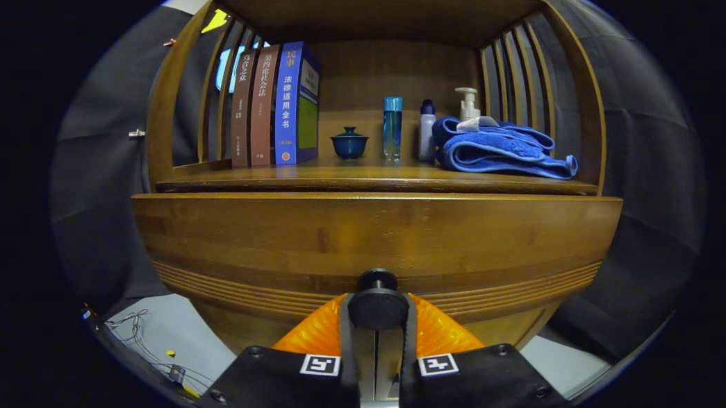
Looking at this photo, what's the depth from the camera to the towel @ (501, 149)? 21 centimetres
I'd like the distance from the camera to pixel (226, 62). 27 centimetres
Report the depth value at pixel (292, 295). 17 centimetres
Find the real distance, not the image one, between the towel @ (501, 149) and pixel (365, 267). 20 centimetres
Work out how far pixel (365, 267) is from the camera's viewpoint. 16 centimetres
